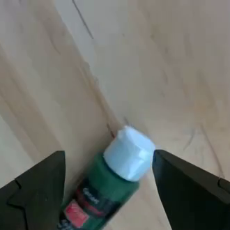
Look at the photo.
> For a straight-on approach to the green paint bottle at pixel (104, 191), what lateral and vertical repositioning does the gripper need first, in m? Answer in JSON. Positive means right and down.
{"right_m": -0.004, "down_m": 0.031}
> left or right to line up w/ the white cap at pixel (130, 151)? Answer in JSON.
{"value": "right"}
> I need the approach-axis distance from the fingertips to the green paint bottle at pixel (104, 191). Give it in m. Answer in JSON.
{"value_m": 0.018}
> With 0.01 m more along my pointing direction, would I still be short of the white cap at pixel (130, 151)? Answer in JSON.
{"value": true}
